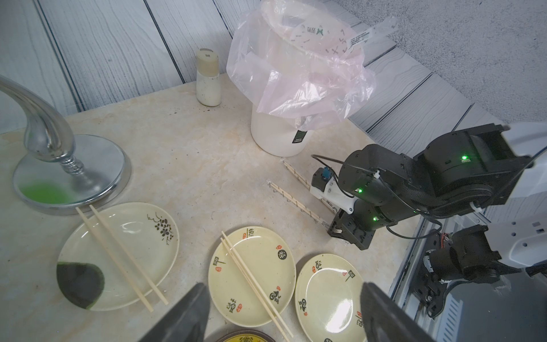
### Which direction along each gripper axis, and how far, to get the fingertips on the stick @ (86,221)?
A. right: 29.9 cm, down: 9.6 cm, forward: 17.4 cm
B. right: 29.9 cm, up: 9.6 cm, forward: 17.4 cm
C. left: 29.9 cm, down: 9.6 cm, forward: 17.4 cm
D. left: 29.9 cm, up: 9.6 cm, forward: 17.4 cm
C

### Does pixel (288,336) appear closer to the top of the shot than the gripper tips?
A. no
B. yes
A

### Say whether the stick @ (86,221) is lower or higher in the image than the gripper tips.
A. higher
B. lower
A

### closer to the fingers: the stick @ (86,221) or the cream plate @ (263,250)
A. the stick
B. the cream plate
B

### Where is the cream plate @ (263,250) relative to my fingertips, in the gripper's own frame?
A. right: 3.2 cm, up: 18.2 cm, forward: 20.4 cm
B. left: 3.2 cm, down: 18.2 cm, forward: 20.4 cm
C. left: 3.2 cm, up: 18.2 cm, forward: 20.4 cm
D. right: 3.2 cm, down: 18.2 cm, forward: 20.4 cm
B

